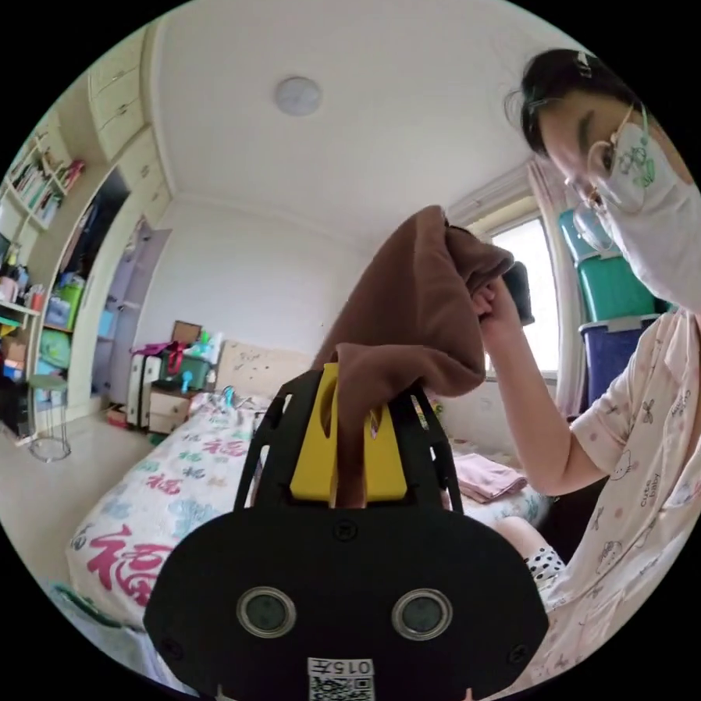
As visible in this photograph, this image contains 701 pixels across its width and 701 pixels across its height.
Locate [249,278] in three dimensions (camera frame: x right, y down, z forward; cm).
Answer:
(-137.6, -99.3, 272.0)

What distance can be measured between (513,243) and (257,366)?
11.746 feet

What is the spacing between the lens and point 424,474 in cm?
6.3

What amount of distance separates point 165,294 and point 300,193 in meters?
2.25

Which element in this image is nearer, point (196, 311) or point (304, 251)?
point (196, 311)

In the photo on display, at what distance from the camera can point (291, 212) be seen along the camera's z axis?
9.296ft

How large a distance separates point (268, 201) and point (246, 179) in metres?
0.47

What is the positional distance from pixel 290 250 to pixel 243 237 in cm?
73.0

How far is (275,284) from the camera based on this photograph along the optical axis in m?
2.88

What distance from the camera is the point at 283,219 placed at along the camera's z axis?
2951 millimetres

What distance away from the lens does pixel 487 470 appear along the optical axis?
91.8 cm

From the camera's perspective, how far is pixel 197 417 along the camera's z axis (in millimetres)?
1361

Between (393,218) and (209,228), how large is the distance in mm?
2676

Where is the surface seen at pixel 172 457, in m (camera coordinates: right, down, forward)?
(-0.769, 0.454, 0.684)

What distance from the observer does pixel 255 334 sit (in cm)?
273.0

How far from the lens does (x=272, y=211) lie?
2784 mm

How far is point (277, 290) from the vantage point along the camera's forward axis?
2.89m

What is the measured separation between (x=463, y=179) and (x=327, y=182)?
5.550 feet

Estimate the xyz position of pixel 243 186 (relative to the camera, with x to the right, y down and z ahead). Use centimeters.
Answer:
(-145.1, -224.9, 228.1)

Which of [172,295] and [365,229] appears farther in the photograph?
[365,229]

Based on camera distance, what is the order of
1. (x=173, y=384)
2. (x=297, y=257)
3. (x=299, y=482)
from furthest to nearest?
(x=297, y=257)
(x=173, y=384)
(x=299, y=482)

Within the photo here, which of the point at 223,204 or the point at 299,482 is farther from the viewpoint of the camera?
the point at 223,204

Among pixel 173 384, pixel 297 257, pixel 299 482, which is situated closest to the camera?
pixel 299 482
